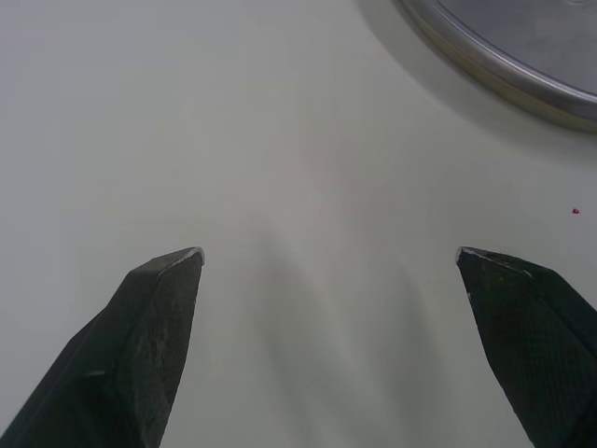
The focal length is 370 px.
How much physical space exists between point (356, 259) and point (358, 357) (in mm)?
36

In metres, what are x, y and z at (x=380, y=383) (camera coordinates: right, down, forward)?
(0.029, 0.057, 0.132)

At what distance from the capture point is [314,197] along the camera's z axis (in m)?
0.152

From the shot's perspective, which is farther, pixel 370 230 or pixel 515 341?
pixel 370 230

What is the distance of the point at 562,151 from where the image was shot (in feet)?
0.449

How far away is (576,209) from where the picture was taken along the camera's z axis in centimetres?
13.3

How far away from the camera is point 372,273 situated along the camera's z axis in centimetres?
14.1

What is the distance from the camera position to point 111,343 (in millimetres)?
58

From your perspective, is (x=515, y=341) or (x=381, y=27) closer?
(x=515, y=341)

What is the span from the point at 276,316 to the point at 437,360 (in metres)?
0.061

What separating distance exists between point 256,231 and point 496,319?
0.318ft

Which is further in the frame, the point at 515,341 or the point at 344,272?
the point at 344,272

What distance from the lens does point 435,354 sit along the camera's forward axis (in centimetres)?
12.9

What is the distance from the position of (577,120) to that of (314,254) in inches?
4.33

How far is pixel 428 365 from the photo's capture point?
129 mm

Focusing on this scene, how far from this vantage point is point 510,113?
144 mm

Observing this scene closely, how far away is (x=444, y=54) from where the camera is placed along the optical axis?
155 mm

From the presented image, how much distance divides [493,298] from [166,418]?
0.075 m

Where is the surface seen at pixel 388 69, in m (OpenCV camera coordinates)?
(0.039, -0.068, 0.160)

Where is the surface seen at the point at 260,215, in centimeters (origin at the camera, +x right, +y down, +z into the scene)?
(-1.7, -0.4, 15.5)
